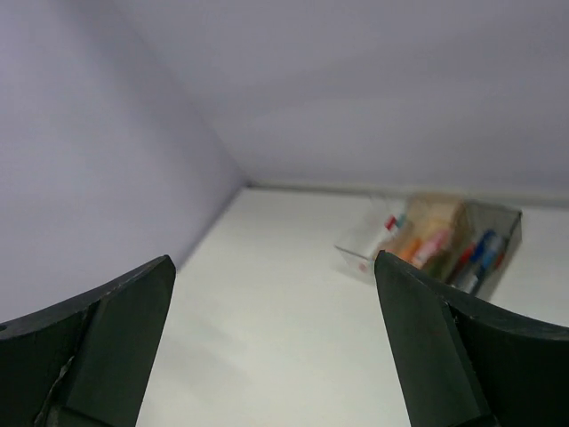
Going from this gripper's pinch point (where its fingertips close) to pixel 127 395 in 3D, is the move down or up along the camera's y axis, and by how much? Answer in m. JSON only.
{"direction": "down", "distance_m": 0.035}

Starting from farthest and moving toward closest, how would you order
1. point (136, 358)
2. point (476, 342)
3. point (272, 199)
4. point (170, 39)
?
point (272, 199)
point (170, 39)
point (136, 358)
point (476, 342)

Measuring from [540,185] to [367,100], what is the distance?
31.1cm

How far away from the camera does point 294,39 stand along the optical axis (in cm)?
58.4

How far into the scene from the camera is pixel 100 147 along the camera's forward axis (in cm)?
76.3

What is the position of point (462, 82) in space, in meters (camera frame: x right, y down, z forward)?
(0.251, -0.191, 0.496)

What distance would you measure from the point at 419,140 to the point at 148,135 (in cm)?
60.7

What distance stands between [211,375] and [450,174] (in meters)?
0.566

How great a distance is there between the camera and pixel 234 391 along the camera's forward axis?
1.912ft

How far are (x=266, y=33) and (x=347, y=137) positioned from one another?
0.244m

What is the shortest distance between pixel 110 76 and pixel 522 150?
0.808 metres

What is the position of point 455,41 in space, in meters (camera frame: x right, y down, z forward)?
(0.223, -0.230, 0.458)

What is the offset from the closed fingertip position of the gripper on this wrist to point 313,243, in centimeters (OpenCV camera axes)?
(6.1, 3.6, 57.3)

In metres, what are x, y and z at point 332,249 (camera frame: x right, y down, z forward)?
(0.091, 0.065, 0.686)

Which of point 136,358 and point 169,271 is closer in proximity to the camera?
point 136,358

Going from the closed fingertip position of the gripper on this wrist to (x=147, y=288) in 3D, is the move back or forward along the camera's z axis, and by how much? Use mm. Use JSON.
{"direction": "back", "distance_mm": 29}

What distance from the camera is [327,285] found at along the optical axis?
638 millimetres

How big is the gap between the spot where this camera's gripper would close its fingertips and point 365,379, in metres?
0.425

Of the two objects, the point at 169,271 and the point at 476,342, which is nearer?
the point at 476,342

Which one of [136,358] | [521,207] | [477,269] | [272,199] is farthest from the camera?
[272,199]

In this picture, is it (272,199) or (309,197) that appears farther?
(272,199)

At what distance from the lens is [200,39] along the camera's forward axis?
697 millimetres

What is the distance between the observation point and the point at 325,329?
58.0 cm

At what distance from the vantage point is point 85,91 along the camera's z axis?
73.1 cm

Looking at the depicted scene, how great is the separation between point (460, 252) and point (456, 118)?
0.208 metres

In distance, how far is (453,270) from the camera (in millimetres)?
527

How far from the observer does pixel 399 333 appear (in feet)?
0.388
